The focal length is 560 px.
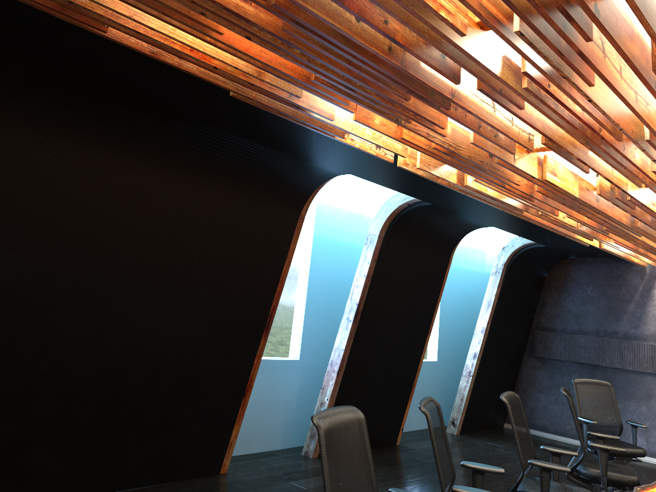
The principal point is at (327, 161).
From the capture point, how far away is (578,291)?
9809mm

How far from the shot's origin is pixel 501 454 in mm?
7932

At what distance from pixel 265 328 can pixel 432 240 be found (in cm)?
275

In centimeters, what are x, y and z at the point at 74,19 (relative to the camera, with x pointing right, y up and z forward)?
(-116, 65, 257)

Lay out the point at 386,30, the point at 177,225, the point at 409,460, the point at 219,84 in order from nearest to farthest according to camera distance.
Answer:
the point at 386,30
the point at 219,84
the point at 177,225
the point at 409,460

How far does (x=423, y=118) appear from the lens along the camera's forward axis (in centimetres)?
337

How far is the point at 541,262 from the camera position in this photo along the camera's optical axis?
981 centimetres

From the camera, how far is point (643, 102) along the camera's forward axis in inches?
119

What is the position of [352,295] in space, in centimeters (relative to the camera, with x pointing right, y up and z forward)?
(29, -163, 687)

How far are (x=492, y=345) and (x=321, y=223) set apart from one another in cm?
382

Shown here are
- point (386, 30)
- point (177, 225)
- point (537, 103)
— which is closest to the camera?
point (386, 30)

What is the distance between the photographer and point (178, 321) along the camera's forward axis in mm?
5055

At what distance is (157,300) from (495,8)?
3.84m

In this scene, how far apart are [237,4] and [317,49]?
1.46ft

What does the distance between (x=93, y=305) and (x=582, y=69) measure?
3923 mm

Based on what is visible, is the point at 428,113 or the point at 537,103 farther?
the point at 428,113

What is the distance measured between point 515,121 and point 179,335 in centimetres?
347

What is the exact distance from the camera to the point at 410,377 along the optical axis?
25.4 feet

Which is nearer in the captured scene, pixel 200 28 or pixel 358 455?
pixel 200 28

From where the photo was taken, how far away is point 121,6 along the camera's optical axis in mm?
2500

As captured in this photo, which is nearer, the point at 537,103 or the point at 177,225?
the point at 537,103

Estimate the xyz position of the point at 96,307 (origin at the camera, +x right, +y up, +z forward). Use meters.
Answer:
(-1.86, -1.17, 4.51)

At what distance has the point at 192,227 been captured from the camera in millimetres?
4995
